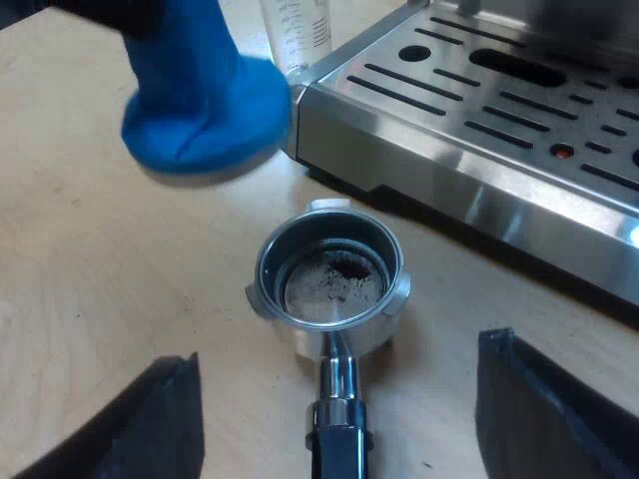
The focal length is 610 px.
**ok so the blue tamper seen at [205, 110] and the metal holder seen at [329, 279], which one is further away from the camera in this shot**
The metal holder

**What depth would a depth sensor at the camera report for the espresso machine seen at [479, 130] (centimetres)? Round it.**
31 cm

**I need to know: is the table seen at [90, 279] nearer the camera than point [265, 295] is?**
Nope

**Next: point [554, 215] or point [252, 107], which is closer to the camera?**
Point [252, 107]

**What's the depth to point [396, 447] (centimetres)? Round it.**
25 cm

